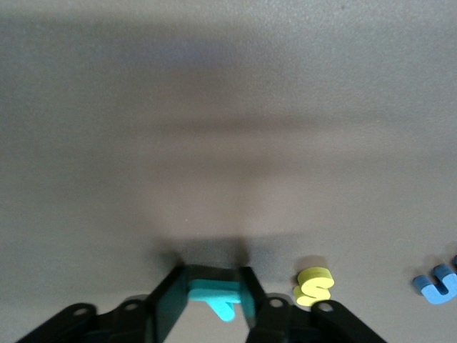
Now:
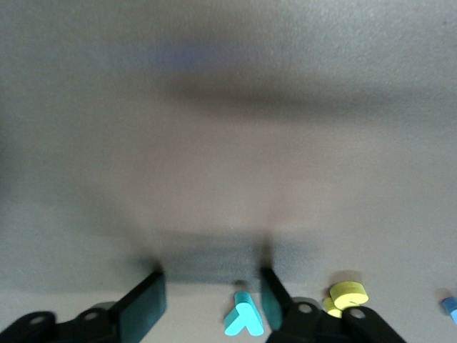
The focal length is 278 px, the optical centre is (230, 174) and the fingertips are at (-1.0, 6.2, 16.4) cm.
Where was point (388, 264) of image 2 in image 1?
[349, 245]
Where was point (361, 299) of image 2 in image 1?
[327, 283]
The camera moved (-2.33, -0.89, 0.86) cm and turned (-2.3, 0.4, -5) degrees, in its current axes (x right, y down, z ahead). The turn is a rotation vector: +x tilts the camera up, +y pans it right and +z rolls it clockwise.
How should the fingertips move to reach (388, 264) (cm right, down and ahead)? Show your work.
Same point in image 1: (349, 245)
Lens distortion: small
Corrected for the turn = (349, 245) rotated by (2.3, -0.4, 5) degrees = (339, 243)
Shift in x = 339 - 388 = -49 px
Pixels from centre = 339 - 230 = 109 px
Depth = (focal length * move right - pixels from centre * move ahead) / shift = (278 * (-2.33) - 109 * 0.86) / (-49) = (-647.74 - 93.74) / (-49) = -741.48 / (-49) = 15.1 cm
Right of the camera ≈ 8.7 cm
Down from the camera ≈ 5.0 cm
Offset = (right, down, depth) - fingertips = (8.7, 5.0, 15.1) - (-1.0, 6.2, 16.4) = (9.7, -1.2, -1.3) cm
Between the fingers? no
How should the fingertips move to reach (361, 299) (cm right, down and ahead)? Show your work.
Same point in image 1: (327, 283)
Lens distortion: small
Corrected for the turn = (327, 283) rotated by (2.3, -0.4, 5) degrees = (314, 278)
Shift in x = 314 - 361 = -47 px
Pixels from centre = 314 - 230 = 84 px
Depth = (focal length * move right - pixels from centre * move ahead) / shift = (278 * (-2.33) - 84 * 0.86) / (-47) = (-647.74 - 72.24) / (-47) = -719.98 / (-47) = 15.3 cm
Right of the camera ≈ 7.3 cm
Down from the camera ≈ 7.0 cm
Offset = (right, down, depth) - fingertips = (7.3, 7.0, 15.3) - (-1.0, 6.2, 16.4) = (8.3, 0.8, -1.1) cm
Between the fingers? no
